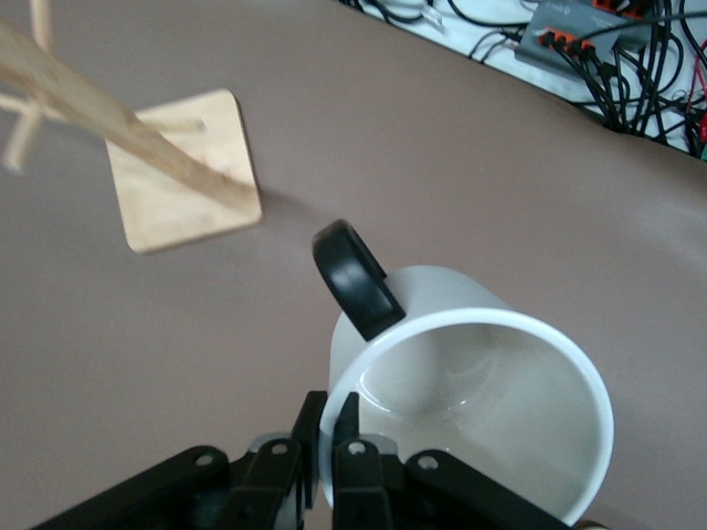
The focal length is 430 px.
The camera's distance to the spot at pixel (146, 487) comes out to 100 mm.
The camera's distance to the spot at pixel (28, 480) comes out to 488 mm.
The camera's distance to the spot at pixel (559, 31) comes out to 458 mm.
